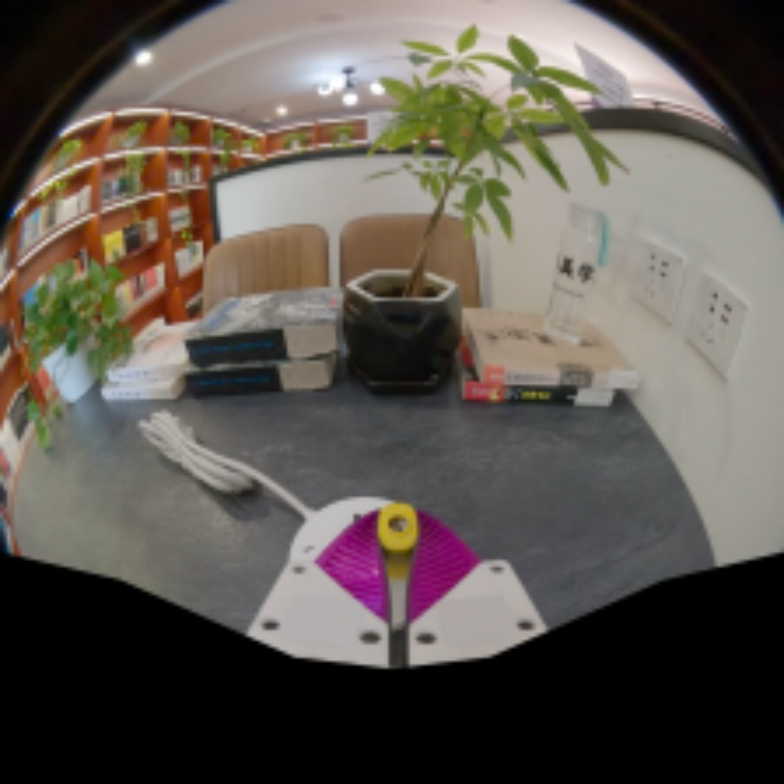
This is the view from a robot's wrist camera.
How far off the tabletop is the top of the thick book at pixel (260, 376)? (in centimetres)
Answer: 3.6
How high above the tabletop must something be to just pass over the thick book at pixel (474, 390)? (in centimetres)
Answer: 2.8
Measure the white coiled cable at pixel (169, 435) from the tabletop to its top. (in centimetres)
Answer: 4.1
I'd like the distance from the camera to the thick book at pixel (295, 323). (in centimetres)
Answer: 33.0
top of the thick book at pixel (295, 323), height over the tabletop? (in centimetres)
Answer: 9.0
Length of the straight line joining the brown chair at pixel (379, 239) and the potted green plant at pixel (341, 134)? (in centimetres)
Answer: 415.2
